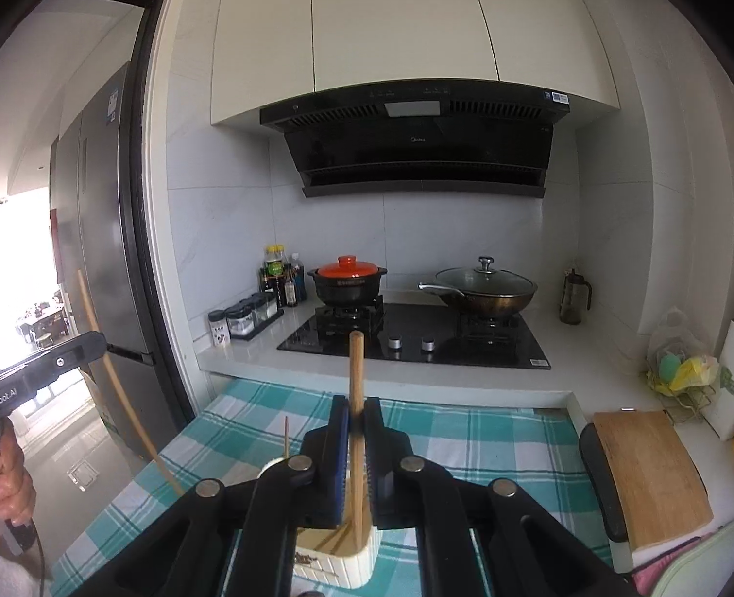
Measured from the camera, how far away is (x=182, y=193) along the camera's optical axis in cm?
71.7

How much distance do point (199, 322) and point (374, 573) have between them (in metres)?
0.818

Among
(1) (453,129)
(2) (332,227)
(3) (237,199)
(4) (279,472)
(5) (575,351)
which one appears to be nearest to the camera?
(4) (279,472)

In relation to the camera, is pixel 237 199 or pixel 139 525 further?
pixel 237 199

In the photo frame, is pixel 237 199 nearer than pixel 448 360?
No

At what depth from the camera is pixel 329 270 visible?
2.980ft

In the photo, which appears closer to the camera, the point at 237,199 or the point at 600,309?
the point at 600,309

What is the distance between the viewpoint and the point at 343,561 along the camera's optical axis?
214 millimetres

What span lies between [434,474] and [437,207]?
1098mm

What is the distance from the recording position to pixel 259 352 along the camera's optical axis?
810 millimetres

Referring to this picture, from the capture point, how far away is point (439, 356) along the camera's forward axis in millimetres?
742

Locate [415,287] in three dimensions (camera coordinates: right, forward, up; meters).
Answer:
(0.193, 1.180, 0.045)

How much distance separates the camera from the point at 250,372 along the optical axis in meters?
0.751

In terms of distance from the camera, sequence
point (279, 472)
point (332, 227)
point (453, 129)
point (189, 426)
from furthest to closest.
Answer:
point (332, 227) → point (453, 129) → point (189, 426) → point (279, 472)

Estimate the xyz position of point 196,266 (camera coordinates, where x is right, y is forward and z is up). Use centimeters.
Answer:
(-51.6, 80.2, 10.8)

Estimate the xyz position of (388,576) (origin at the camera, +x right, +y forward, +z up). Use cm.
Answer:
(3.5, 26.9, -36.8)

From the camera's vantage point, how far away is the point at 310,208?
1.186 metres

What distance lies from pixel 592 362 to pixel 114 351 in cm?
168.7

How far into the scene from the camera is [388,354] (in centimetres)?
76.6

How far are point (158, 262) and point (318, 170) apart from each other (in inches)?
24.50

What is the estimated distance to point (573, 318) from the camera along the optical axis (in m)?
0.904

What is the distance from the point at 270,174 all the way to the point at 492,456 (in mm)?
1272

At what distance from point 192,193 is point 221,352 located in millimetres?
498
